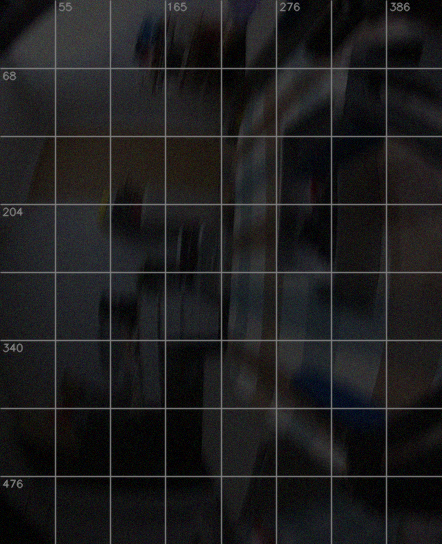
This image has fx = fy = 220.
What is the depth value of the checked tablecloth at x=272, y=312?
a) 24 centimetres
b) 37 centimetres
b)
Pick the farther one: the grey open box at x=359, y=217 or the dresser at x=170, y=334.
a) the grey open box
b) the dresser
b)
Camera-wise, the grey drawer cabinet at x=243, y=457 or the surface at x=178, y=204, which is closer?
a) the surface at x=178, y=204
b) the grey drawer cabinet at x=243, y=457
b)
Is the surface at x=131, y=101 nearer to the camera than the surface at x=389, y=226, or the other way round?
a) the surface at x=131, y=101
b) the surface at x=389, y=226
b)
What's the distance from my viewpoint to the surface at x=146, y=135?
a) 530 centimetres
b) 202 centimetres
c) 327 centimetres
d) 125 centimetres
b)
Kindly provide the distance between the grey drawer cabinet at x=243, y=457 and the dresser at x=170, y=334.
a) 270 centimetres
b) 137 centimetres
b)
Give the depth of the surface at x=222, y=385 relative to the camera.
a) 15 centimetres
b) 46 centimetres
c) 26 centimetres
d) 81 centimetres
b)
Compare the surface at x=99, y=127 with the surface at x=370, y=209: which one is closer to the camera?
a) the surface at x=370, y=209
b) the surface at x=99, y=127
a)
